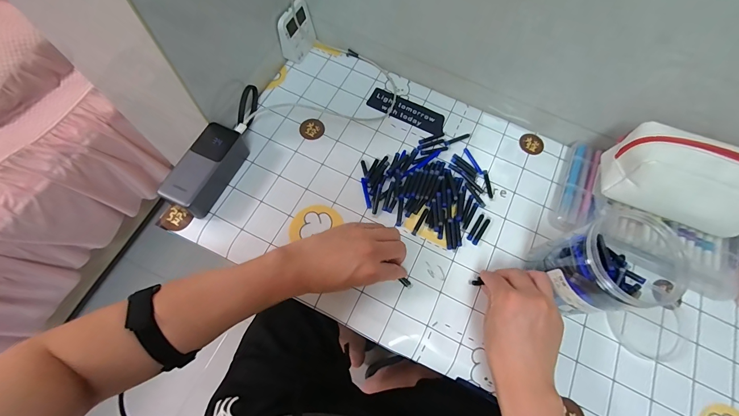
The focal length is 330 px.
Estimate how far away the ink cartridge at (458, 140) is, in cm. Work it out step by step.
Endpoints: (444, 144), (470, 134)
Physical size ≈ 4.6 cm
Size in pixels = sqrt((470 - 444)^2 + (144 - 134)^2) = 28 px
Depth = focal length * physical size / size in pixels = 330 * 4.6 / 28 = 54.2 cm
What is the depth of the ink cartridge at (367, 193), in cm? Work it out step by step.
Endpoints: (363, 177), (370, 208)
Physical size ≈ 4.8 cm
Size in pixels = sqrt((370 - 363)^2 + (208 - 177)^2) = 32 px
Depth = focal length * physical size / size in pixels = 330 * 4.8 / 32 = 49.5 cm
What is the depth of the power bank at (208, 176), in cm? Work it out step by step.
Endpoints: (233, 130), (179, 205)
Physical size ≈ 13.3 cm
Size in pixels = sqrt((233 - 179)^2 + (205 - 130)^2) = 92 px
Depth = focal length * physical size / size in pixels = 330 * 13.3 / 92 = 47.7 cm
